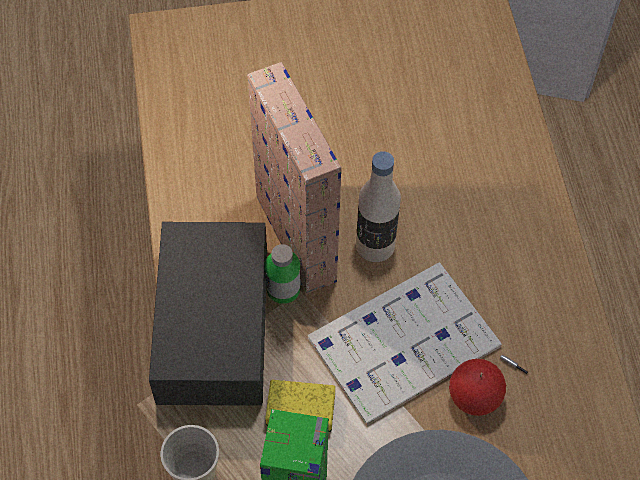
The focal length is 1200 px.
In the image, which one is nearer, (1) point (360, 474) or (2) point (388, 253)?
(1) point (360, 474)

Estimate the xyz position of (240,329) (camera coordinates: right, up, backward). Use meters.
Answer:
(-0.110, -0.124, -1.671)

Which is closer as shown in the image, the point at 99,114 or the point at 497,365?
the point at 497,365

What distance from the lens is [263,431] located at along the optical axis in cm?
168.7

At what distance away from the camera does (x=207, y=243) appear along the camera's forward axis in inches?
68.50

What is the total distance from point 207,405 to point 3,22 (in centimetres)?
148.1

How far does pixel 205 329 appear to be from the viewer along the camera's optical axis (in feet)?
5.480

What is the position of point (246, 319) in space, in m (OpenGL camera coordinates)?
(-0.103, -0.111, -1.679)

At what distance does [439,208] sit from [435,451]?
1.325 feet

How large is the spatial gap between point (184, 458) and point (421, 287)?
431 millimetres

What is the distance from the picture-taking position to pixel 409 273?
1.817m

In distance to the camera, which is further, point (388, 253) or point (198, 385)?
point (388, 253)

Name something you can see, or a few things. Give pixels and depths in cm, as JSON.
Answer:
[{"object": "bottle", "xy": [282, 274], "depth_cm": 172.0}, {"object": "box", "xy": [295, 175], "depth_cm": 157.3}]

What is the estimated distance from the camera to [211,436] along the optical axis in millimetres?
1592

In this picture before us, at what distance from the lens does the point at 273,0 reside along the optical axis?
6.847 feet

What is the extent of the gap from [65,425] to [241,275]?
0.791m

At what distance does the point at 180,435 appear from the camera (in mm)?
1609

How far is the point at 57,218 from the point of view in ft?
8.430
